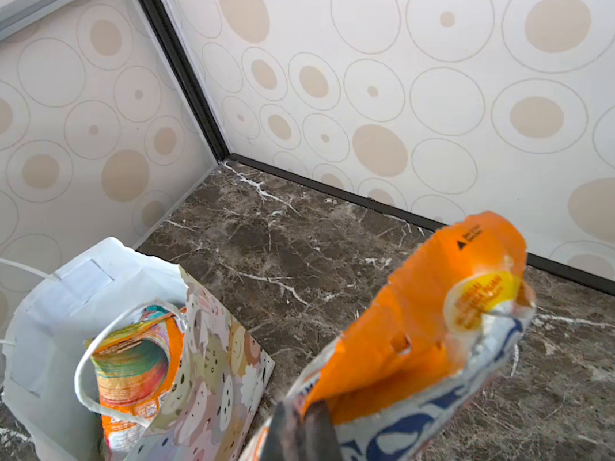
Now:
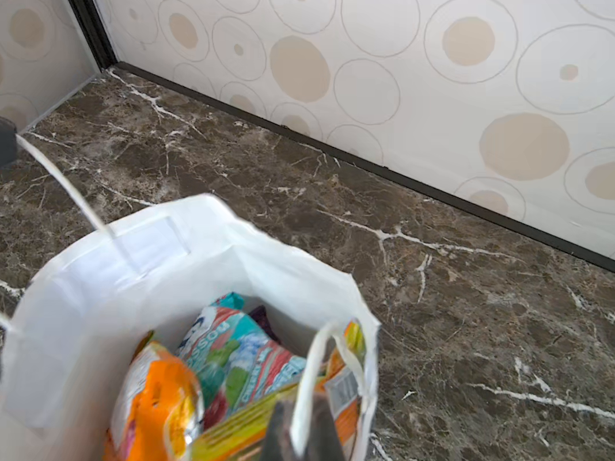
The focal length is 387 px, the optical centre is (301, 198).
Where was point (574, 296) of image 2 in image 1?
out of view
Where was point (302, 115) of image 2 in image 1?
[386, 189]
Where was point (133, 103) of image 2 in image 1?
[242, 190]
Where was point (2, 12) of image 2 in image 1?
[148, 132]
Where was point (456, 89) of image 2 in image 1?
[533, 159]
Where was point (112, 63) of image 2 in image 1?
[226, 155]
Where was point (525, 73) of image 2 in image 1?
[603, 141]
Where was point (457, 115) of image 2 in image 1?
[538, 182]
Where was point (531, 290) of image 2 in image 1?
out of view
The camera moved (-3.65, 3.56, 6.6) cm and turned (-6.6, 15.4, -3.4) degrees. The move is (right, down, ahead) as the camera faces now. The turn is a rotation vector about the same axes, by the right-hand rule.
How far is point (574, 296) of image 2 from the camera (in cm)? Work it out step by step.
Match in image 1: out of view, so can't triangulate
Depth ≈ 49.6 cm
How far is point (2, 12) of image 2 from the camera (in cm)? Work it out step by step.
Match in image 1: (148, 132)
Lens distortion: small, but non-square pixels can throw off triangulation
Depth ≈ 61.7 cm
